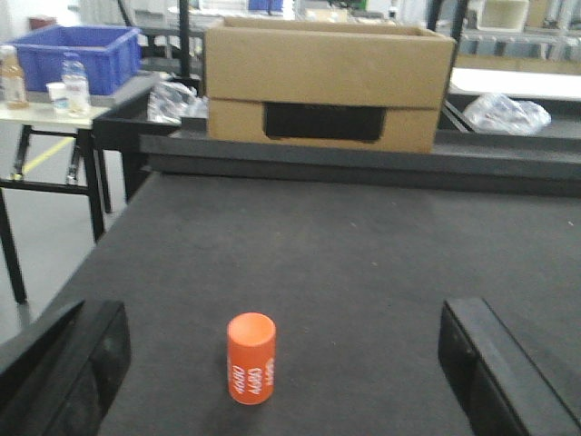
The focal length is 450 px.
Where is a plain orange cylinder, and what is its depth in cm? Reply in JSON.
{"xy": [251, 331], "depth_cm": 42.8}
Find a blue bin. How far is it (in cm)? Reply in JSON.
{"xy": [107, 49], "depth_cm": 139.6}
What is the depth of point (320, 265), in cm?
66.1
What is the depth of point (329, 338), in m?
0.532
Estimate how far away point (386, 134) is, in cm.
90.4
